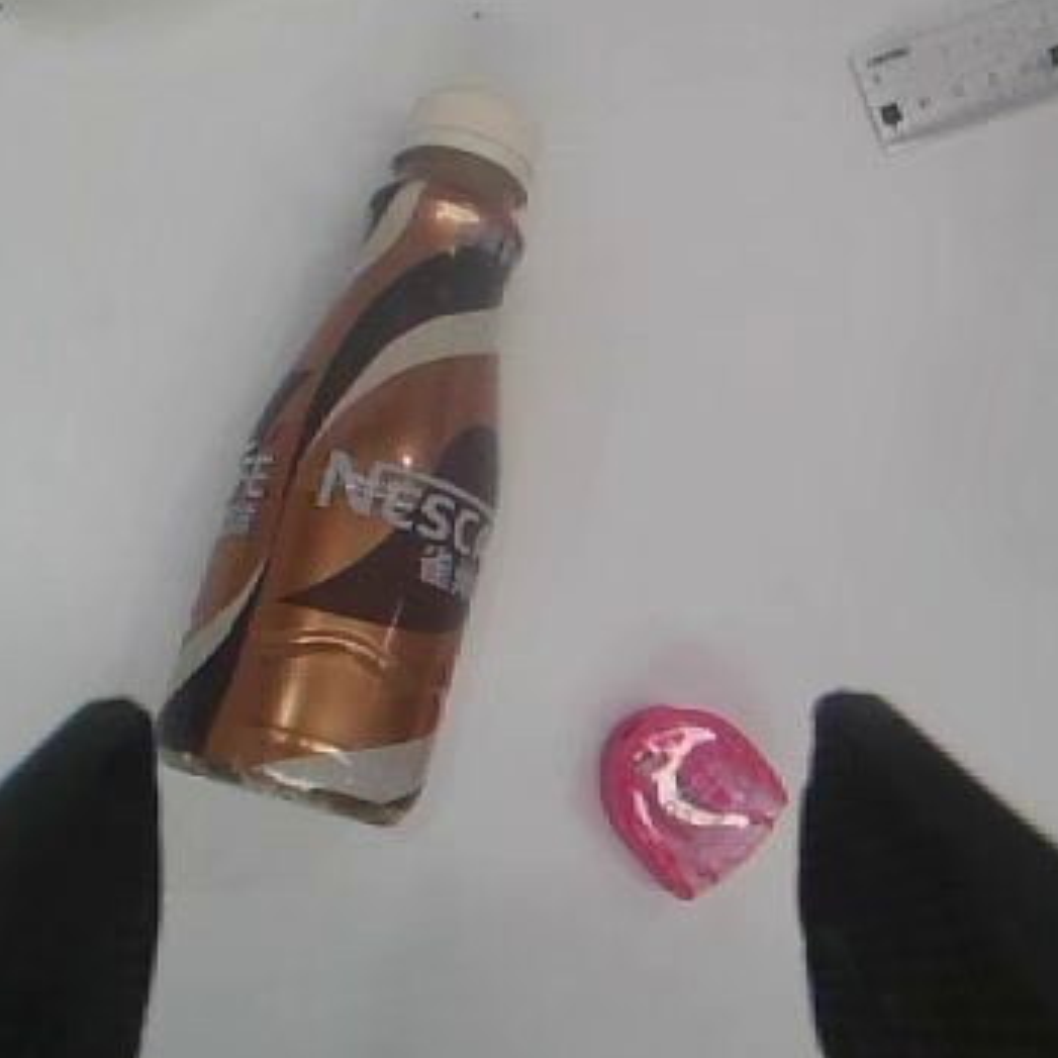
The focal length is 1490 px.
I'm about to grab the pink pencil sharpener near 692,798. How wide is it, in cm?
4.2
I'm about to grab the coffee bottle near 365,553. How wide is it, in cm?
5.2
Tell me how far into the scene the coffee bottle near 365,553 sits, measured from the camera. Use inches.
11.8
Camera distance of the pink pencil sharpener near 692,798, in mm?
346
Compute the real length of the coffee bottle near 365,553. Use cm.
16.2
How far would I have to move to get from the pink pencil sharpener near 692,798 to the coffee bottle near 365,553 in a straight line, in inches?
4.2
